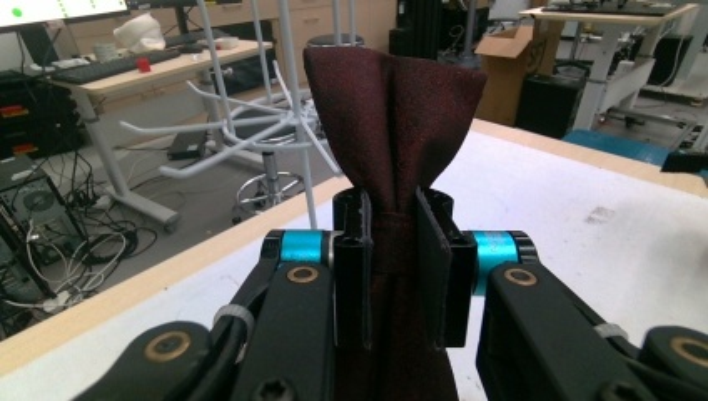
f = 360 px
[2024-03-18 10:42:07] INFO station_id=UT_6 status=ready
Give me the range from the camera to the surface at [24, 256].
about 118.8cm
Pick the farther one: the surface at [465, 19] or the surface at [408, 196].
the surface at [465, 19]
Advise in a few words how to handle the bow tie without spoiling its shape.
Grip the middle gently, avoid crushing.
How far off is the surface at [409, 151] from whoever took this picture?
about 10.3cm
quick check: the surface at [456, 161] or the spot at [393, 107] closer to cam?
the spot at [393, 107]
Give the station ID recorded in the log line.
UT_6
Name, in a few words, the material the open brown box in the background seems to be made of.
Cardboard
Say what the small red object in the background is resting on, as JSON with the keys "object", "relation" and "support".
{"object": "small red object", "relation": "on", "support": "desk"}
